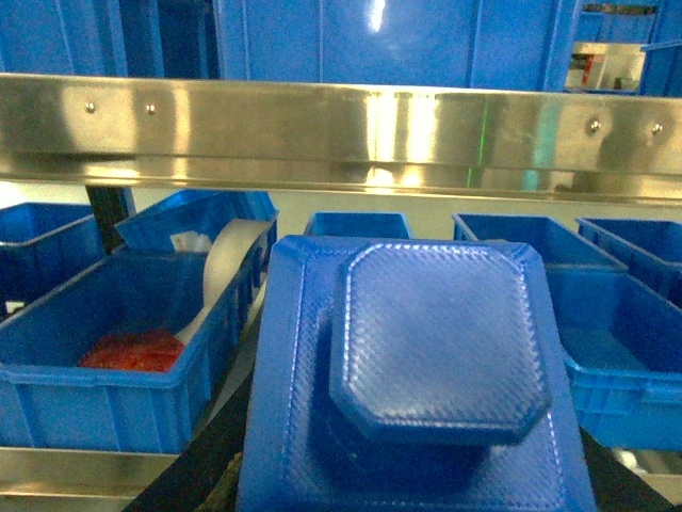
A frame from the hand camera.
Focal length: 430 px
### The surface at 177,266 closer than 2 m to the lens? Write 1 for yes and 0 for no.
1

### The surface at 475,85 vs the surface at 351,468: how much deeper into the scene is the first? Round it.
0.34 m behind.

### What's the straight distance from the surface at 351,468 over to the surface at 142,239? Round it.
Straight line: 1.13 m.

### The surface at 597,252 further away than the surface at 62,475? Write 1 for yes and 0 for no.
1

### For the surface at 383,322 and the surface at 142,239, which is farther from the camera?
It's the surface at 142,239.

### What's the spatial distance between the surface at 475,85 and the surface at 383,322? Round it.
Roughly 0.40 m in a straight line.

